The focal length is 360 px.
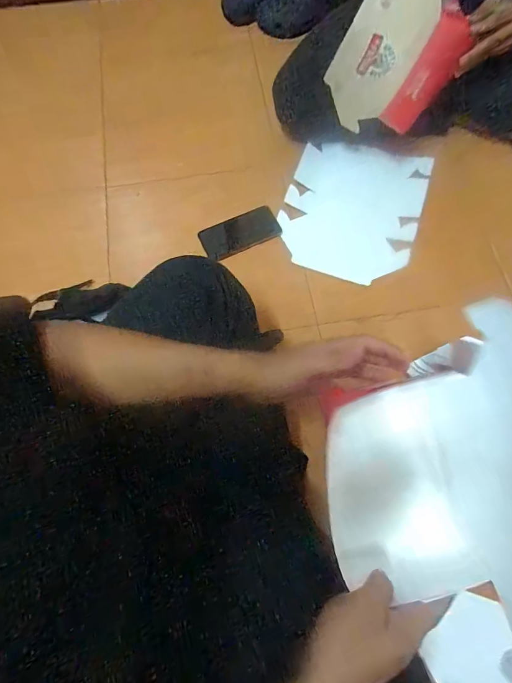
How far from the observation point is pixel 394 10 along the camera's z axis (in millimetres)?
558

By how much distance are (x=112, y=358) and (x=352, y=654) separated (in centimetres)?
31.8

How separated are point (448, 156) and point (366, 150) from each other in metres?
0.221

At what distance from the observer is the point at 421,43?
59.9cm

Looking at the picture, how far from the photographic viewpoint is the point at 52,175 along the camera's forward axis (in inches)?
34.70

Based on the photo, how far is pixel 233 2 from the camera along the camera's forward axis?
0.962 m

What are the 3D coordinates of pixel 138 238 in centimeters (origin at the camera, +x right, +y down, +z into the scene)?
(-24.7, -22.1, 75.6)

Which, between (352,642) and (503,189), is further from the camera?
(503,189)

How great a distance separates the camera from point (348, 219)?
2.565 feet

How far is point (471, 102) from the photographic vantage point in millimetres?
826

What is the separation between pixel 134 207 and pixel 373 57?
53.9cm

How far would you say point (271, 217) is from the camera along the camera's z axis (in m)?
0.790

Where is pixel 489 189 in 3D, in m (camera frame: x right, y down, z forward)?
(0.570, -0.376, 0.882)

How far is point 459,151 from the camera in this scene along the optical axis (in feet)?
2.861

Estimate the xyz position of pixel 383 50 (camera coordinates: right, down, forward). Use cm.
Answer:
(21.9, -50.5, 60.9)

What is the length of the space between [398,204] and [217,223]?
39.8 cm

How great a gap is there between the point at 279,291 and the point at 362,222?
0.246m

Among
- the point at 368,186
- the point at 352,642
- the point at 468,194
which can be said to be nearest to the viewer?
the point at 352,642

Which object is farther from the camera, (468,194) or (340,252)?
(468,194)

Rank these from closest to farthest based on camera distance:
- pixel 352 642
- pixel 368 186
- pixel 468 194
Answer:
pixel 352 642 < pixel 368 186 < pixel 468 194

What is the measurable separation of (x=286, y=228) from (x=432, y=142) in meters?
0.441

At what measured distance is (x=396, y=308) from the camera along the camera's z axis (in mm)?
715

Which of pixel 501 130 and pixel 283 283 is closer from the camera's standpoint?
pixel 283 283
